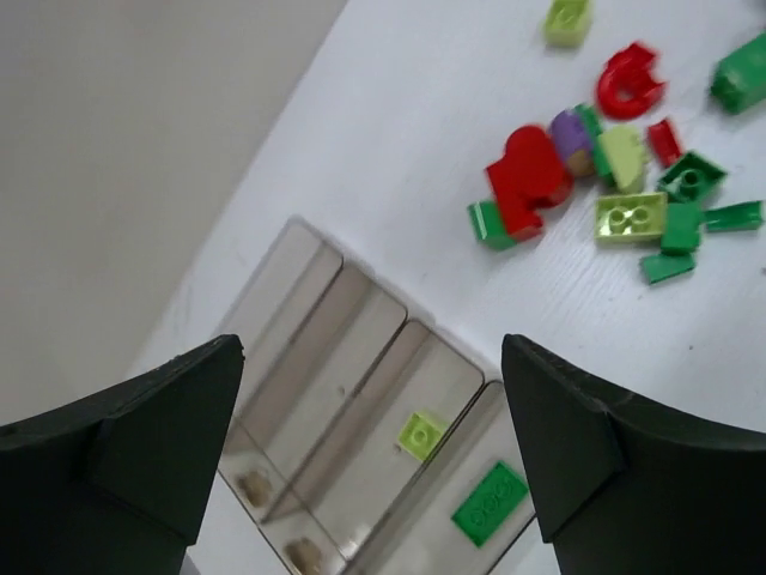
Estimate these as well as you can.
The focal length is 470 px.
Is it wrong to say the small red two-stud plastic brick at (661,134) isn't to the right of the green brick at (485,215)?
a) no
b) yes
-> b
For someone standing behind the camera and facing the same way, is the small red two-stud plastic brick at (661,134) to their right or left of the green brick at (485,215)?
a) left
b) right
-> b
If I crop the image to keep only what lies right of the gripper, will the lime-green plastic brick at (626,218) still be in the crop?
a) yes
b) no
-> a
